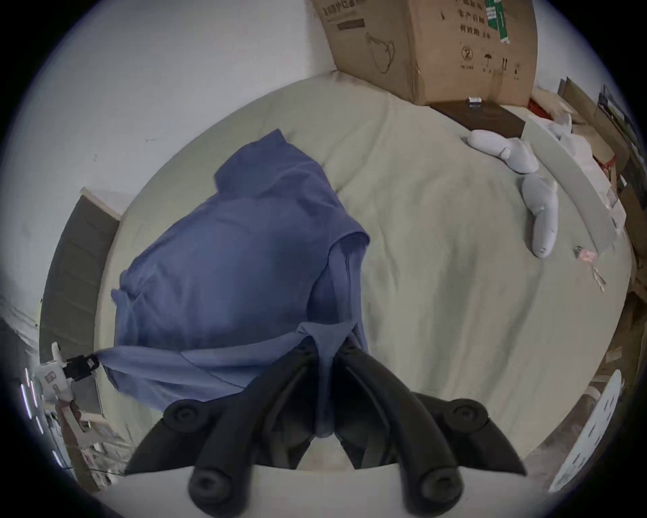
### Out of pixel [179, 264] and pixel [421, 246], which is closer in?
In the comparison between pixel [179, 264] and pixel [421, 246], the closer to the camera is pixel [421, 246].

### How far back is pixel [180, 154] relative to pixel [303, 315], as seen by the camera?
The distance from the camera to pixel [180, 154] exceeds that to pixel [303, 315] by 430 millimeters.

### What's the range from the camera to pixel [304, 388]?
The distance between the lens and pixel [304, 388] is 69 millimeters.

### Report the depth value at pixel [368, 195].
Pixel [368, 195] appears at a camera distance of 218 millimeters.

